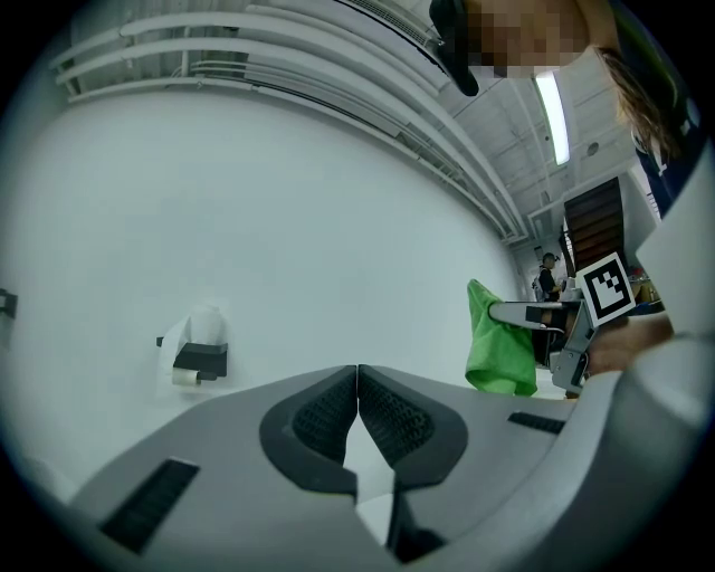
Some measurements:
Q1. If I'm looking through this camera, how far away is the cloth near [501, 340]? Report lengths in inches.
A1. approximately 8.5 in

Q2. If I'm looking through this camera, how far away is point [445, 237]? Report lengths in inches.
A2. approximately 46.6 in

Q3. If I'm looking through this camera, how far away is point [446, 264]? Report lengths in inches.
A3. approximately 42.7 in

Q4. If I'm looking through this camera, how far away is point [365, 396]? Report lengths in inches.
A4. approximately 3.7 in

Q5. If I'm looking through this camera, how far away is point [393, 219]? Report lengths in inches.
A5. approximately 37.1 in

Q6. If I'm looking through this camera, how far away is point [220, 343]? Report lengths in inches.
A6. approximately 16.0 in

